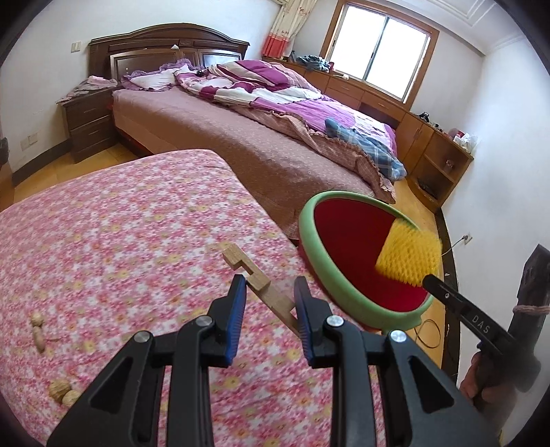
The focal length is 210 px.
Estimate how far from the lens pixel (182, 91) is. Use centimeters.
119.1 centimeters

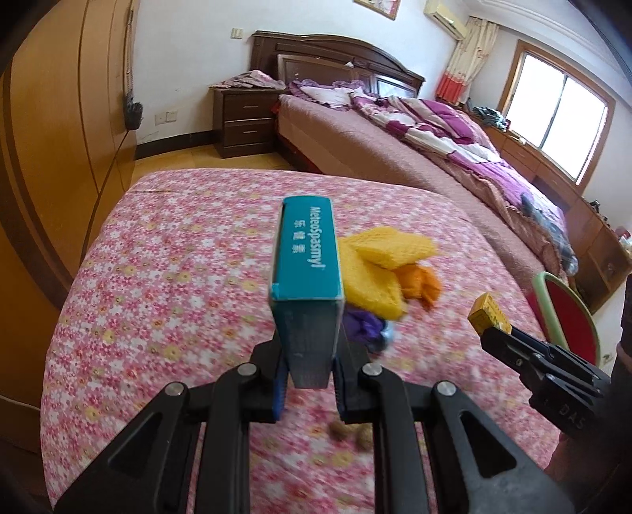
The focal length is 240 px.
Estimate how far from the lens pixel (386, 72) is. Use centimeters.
191.6 centimeters

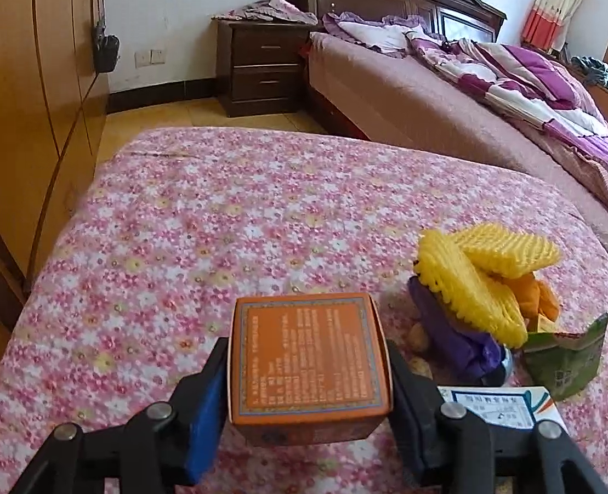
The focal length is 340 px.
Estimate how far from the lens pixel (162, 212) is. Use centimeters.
23.7 centimeters

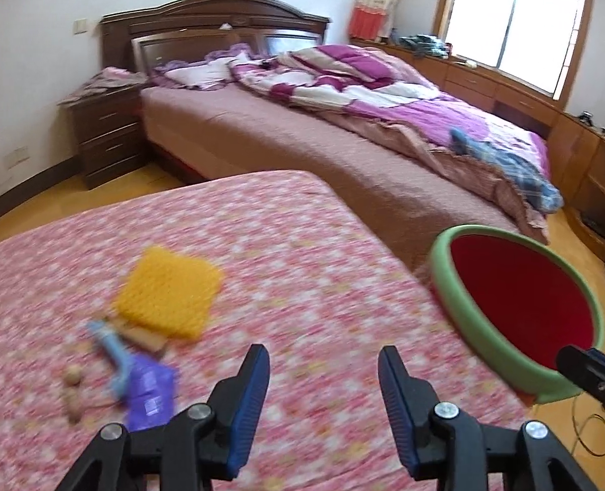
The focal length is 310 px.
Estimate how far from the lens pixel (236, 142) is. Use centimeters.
103.3 centimeters

